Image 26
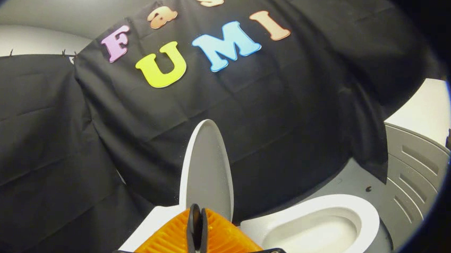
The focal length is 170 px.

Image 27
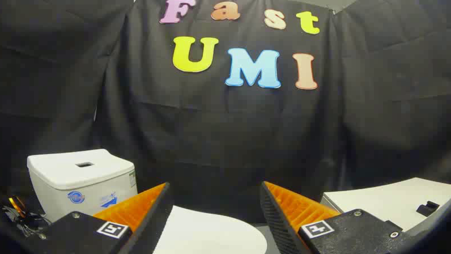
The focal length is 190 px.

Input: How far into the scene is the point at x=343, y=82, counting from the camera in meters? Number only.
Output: 1.076
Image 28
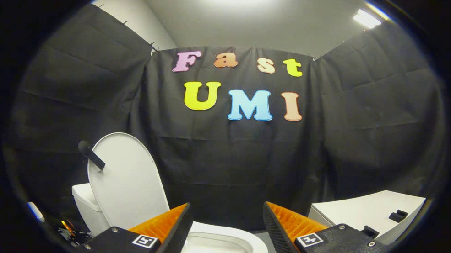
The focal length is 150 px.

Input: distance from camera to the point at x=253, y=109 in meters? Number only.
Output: 1.187
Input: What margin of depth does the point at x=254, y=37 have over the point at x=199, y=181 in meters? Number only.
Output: 0.820
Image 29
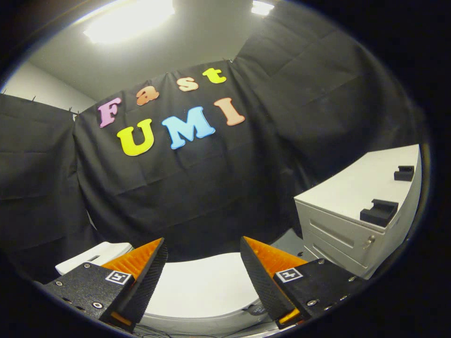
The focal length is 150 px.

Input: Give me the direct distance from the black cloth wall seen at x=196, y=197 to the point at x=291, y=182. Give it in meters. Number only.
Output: 0.726
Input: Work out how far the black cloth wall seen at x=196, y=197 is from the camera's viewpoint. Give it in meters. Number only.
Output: 1.069
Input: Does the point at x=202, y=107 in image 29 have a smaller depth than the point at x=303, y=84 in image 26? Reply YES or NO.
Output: NO
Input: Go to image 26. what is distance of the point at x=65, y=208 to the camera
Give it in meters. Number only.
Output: 0.499
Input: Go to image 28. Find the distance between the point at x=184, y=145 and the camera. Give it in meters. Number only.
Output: 1.120
